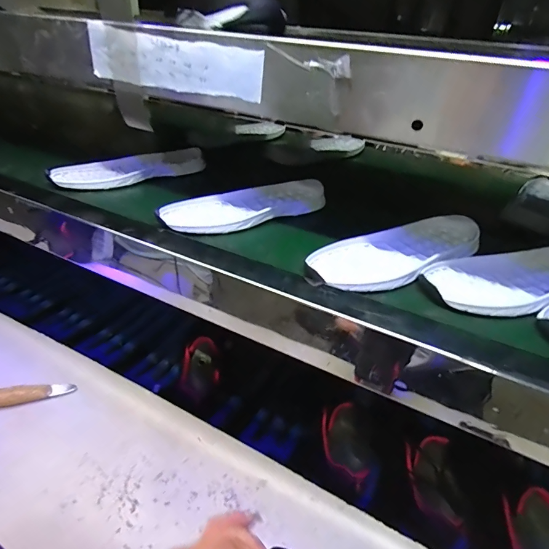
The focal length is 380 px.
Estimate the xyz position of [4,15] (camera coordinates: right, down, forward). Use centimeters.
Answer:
(-37.0, -35.4, 51.9)

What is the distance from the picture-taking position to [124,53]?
0.485m

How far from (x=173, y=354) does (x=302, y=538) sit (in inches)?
17.52

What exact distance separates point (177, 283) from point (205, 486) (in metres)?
0.722

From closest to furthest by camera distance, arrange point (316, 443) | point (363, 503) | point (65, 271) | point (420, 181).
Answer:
1. point (363, 503)
2. point (316, 443)
3. point (420, 181)
4. point (65, 271)

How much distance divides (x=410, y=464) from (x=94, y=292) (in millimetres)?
805

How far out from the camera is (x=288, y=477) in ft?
1.836

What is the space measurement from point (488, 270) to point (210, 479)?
48.1cm

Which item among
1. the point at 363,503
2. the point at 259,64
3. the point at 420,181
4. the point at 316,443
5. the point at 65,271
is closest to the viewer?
the point at 259,64

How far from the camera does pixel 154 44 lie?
465 millimetres

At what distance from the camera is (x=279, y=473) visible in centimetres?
56.3

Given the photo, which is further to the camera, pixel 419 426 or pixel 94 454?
pixel 419 426

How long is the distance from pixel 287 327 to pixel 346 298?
3.082 ft

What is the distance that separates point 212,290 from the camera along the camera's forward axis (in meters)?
1.199

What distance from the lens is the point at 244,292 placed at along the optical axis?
1.239m

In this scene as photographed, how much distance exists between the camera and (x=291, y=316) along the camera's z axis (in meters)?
1.329

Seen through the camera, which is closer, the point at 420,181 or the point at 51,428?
the point at 51,428

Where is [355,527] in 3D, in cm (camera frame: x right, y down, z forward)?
(10.9, 34.0, 51.0)

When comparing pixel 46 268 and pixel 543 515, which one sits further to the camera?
pixel 46 268

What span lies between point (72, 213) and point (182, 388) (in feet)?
1.171

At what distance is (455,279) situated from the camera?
18.39 inches

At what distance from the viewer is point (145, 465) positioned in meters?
0.564

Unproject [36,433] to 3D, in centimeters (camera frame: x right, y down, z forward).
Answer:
(-38.0, 25.4, 60.6)
